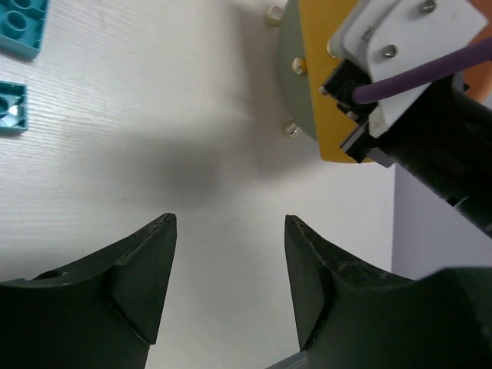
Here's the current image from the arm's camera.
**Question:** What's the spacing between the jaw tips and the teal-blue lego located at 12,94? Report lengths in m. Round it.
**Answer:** 0.18m.

